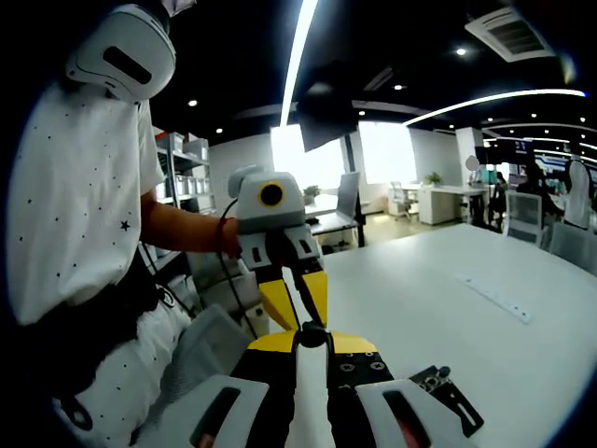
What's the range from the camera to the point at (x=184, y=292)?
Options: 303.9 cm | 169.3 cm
169.3 cm
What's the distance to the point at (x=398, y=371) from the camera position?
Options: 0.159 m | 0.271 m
0.271 m
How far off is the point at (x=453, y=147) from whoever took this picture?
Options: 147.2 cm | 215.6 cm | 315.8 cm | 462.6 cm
462.6 cm
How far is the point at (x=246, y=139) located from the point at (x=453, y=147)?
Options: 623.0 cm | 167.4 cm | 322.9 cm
623.0 cm
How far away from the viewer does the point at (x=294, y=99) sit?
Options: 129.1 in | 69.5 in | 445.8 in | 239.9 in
129.1 in
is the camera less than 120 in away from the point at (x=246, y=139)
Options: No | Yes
No
